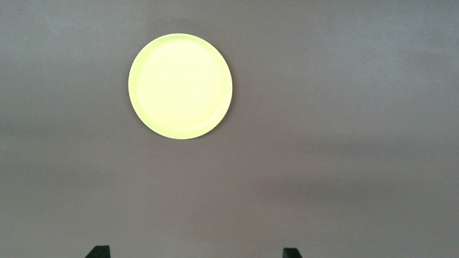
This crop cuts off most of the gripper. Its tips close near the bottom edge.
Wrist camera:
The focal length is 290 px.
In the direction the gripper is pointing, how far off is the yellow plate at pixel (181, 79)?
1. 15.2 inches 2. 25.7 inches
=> 1
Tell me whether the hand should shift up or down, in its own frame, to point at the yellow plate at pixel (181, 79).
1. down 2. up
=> 2
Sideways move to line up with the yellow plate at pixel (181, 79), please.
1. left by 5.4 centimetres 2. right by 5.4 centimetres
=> 1
